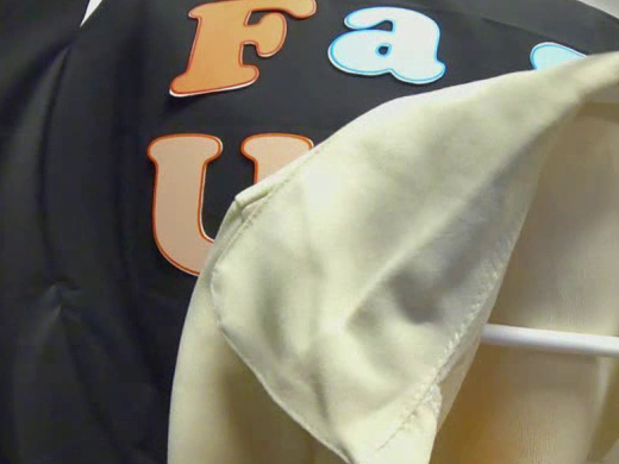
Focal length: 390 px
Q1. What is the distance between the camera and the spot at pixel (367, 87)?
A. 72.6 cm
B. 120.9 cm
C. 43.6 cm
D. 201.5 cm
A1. A. 72.6 cm

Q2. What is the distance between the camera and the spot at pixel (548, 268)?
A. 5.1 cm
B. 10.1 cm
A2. B. 10.1 cm

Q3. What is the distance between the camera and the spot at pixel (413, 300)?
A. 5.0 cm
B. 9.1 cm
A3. B. 9.1 cm

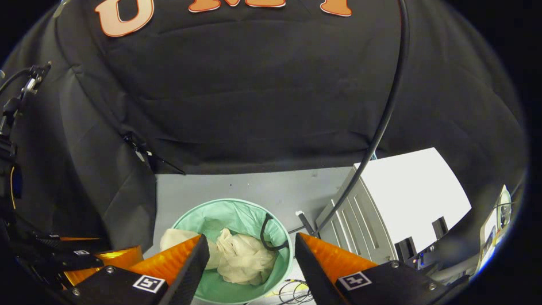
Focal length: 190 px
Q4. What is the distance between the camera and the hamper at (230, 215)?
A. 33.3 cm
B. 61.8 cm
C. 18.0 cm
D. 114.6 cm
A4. B. 61.8 cm

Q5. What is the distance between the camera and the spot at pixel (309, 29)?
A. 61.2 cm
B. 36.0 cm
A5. A. 61.2 cm

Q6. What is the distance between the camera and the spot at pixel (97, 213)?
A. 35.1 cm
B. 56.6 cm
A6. B. 56.6 cm

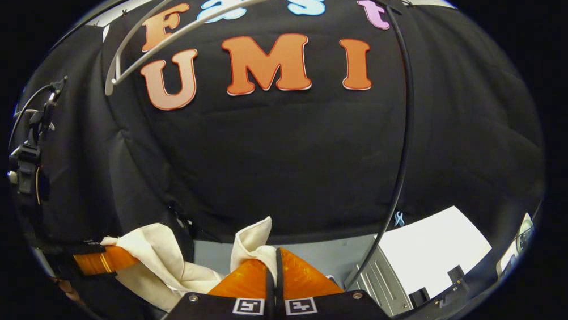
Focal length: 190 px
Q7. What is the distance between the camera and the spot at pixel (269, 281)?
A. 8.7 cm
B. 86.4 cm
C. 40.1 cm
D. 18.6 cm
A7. A. 8.7 cm

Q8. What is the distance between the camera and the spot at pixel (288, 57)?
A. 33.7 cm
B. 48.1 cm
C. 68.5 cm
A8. C. 68.5 cm

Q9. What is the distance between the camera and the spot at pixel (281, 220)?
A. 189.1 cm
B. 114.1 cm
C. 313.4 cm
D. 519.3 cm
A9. B. 114.1 cm

